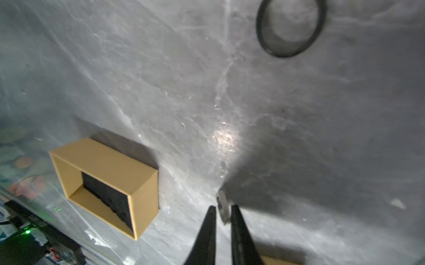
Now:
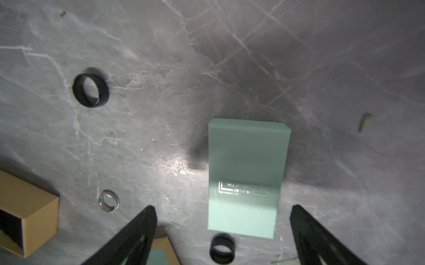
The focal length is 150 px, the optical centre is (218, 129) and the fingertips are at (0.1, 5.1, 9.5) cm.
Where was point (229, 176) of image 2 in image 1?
out of view
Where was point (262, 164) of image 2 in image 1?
out of view
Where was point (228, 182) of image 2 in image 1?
out of view
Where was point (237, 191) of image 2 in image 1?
out of view
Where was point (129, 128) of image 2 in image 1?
[326, 108]
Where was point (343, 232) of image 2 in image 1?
out of view
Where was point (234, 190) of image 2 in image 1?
out of view
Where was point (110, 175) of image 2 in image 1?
[251, 170]
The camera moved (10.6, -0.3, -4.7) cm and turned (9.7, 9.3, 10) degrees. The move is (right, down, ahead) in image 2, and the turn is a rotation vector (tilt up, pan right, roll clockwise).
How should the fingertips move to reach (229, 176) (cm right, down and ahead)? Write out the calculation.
Same point in image 1: out of view, so can't triangulate
Estimated depth ≈ 10.1 cm
Right of the camera ≈ 0.8 cm
Down from the camera ≈ 3.0 cm
From the fingertips = (right, down, depth) - fingertips = (0.8, 3.0, 10.1) - (0.1, 5.1, 9.5) = (0.7, -2.1, 0.6) cm
Between the fingers? maybe
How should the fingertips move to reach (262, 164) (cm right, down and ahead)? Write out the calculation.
Same point in image 1: out of view, so can't triangulate
Estimated depth ≈ 9.6 cm
Right of the camera = (x - centre x) · depth / focal length = (262 - 218) · 9.6 / 150 = 2.8 cm
Down from the camera = (y - centre y) · depth / focal length = (164 - 129) · 9.6 / 150 = 2.2 cm
From the fingertips = (right, down, depth) - fingertips = (2.8, 2.2, 9.6) - (0.1, 5.1, 9.5) = (2.7, -2.9, 0.1) cm
Between the fingers? no
